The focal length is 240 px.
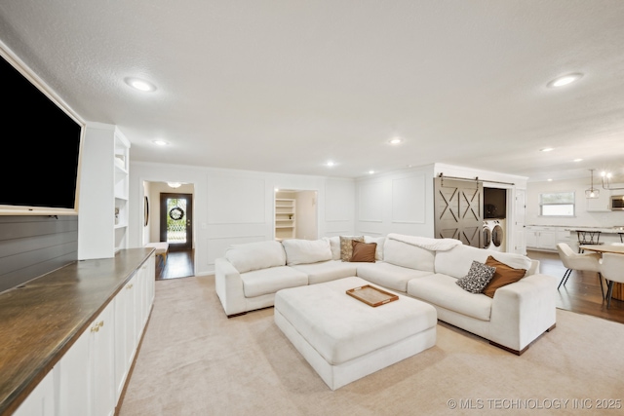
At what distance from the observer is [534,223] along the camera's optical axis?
27.9 feet

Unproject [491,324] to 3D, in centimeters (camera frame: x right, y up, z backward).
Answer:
(188, -122, -252)

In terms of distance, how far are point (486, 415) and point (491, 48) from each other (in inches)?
95.2

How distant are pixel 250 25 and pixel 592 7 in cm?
169

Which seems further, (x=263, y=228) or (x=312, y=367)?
(x=263, y=228)

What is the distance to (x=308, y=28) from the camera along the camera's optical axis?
1.31m

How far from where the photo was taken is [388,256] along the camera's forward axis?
4438 millimetres

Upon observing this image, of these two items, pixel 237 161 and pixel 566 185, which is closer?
pixel 237 161

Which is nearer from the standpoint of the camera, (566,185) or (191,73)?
(191,73)

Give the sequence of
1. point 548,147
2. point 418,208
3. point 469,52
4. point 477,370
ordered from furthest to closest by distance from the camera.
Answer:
point 418,208
point 548,147
point 477,370
point 469,52

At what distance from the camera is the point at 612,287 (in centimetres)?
377

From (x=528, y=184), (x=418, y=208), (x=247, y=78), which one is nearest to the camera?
(x=247, y=78)

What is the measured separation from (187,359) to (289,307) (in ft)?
3.47

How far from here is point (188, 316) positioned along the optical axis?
3250mm

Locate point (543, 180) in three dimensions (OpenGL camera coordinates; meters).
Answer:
(7.75, 0.91, -8.09)

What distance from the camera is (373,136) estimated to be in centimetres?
327

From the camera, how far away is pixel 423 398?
182cm

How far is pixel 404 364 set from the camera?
222cm

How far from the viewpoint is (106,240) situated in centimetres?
276

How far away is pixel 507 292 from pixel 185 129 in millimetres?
3972

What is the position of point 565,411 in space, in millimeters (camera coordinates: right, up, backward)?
(1793, -1444, -1714)

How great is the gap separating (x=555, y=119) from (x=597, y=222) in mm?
7699

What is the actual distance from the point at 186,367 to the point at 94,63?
2513mm
